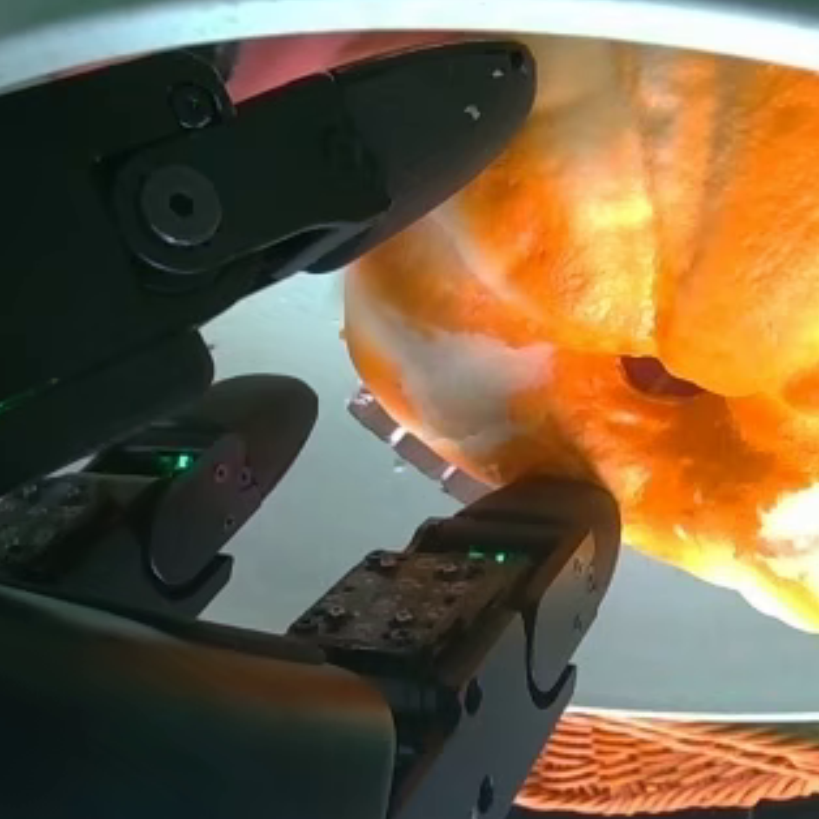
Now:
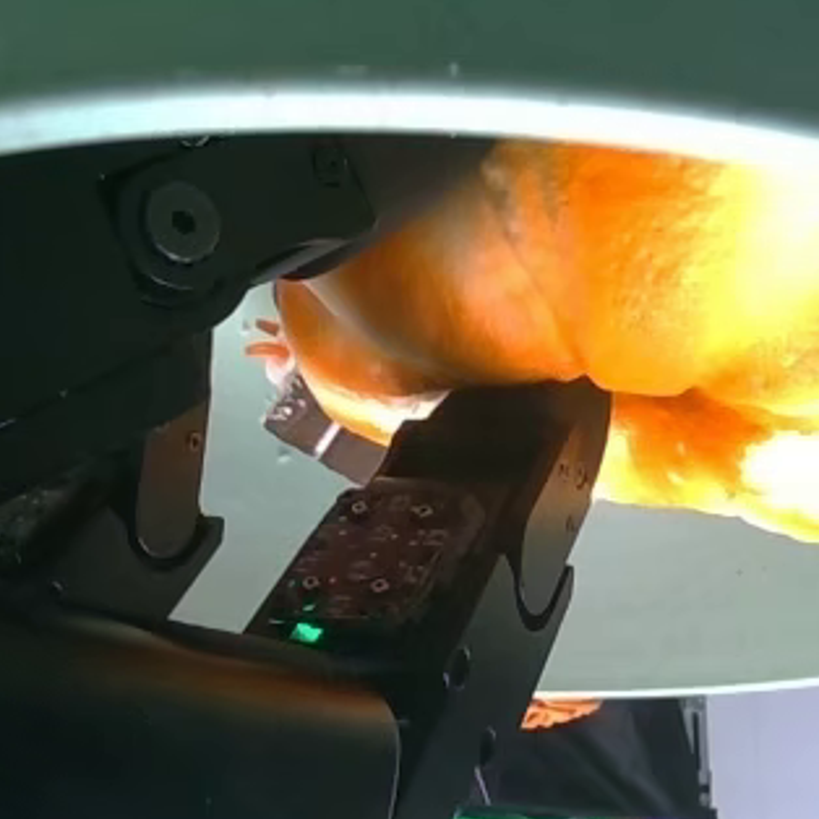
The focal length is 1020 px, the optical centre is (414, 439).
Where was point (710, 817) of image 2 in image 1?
out of view
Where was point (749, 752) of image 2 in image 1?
out of view
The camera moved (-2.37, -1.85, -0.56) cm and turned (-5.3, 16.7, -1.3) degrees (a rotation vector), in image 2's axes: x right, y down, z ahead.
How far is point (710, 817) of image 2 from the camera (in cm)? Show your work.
Match in image 1: out of view, so can't triangulate
Estimated depth ~ 119.9 cm
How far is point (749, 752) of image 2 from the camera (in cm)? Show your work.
Match in image 1: out of view, so can't triangulate
Estimated depth ~ 262.1 cm
